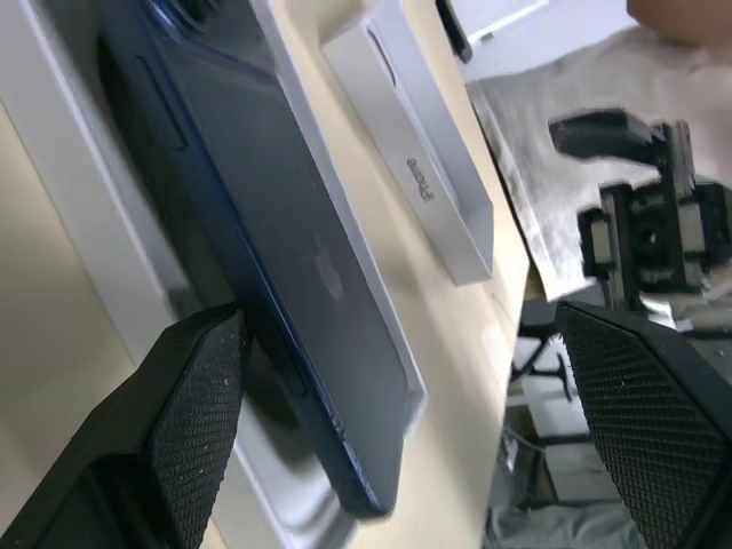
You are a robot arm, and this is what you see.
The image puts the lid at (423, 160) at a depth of 25.4 centimetres.
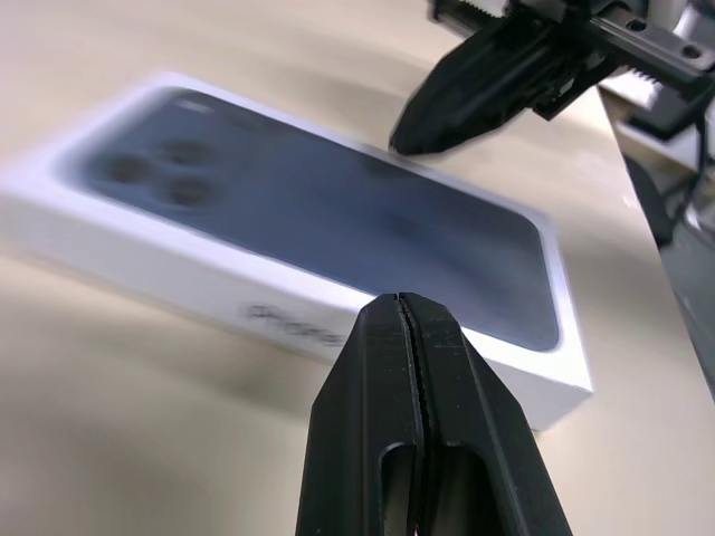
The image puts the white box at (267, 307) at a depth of 11.9 centimetres.
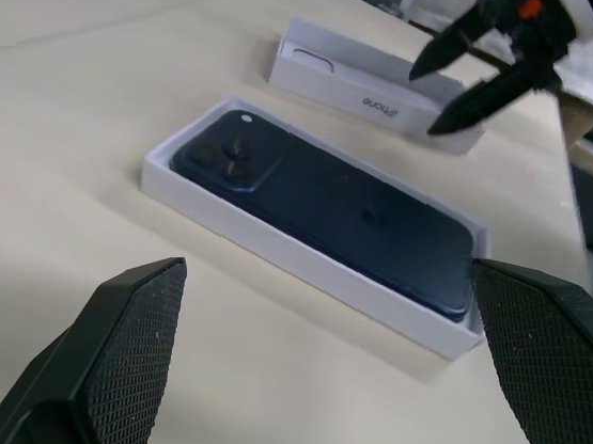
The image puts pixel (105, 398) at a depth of 5.9 centimetres.
